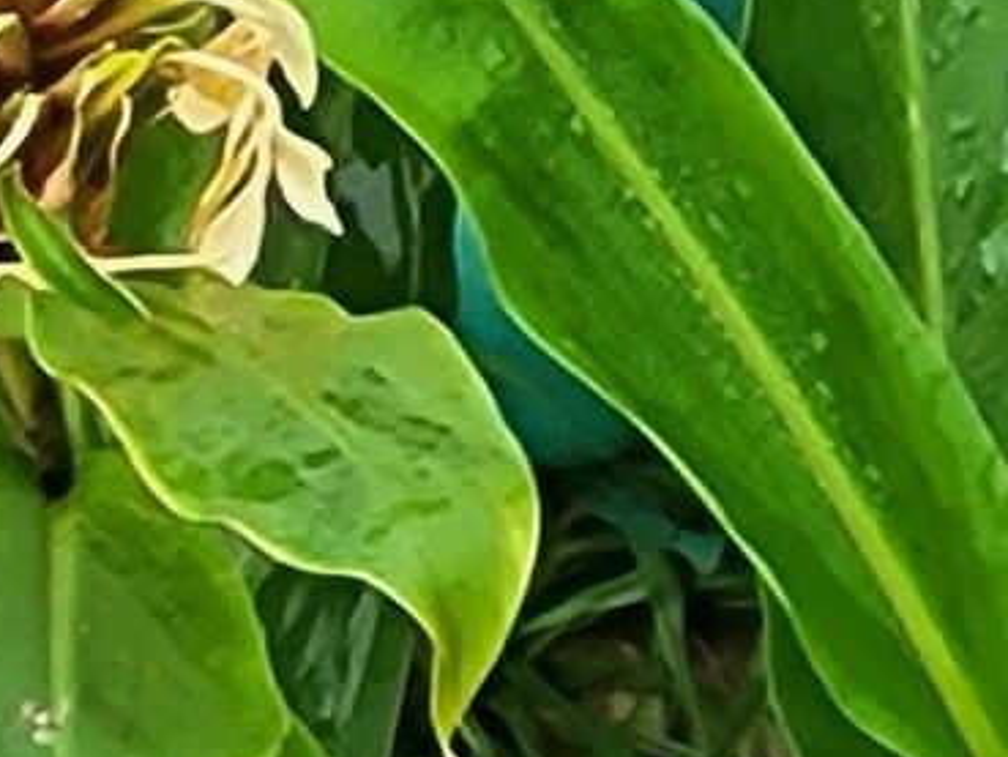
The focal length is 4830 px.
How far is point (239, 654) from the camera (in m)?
1.115
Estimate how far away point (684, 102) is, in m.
1.183
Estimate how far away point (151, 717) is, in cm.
111.1
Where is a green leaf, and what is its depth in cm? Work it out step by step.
Pixel: (320, 449)
Edge pixels: (42, 296), (528, 580)
Span in the image = √((528 − 42)² + (580 − 296)²) = 563 px
True span ≈ 12.6 cm
Depth = focal length × true span / span in the image = 4830 × 12.6 / 563 = 108.1 cm
